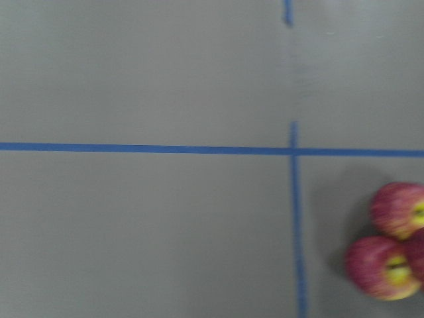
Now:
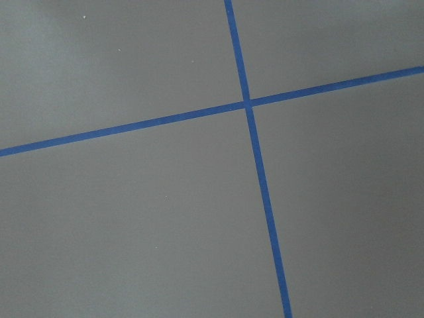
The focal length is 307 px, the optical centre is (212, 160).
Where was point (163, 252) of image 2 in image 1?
out of view
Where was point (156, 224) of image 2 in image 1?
out of view
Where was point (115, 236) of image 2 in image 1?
out of view
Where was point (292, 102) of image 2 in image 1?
[102, 155]
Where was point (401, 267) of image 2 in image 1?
out of view
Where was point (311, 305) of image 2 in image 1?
out of view
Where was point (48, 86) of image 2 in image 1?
out of view
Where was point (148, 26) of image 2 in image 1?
out of view
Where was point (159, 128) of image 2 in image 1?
out of view
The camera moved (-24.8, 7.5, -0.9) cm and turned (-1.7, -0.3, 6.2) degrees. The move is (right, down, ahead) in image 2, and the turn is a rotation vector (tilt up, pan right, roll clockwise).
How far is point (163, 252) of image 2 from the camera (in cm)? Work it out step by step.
Same point in image 1: out of view, so can't triangulate
Depth by eye ≈ 40.9 cm
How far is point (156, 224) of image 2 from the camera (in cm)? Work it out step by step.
Same point in image 1: out of view, so can't triangulate
Depth by eye ≈ 41.2 cm
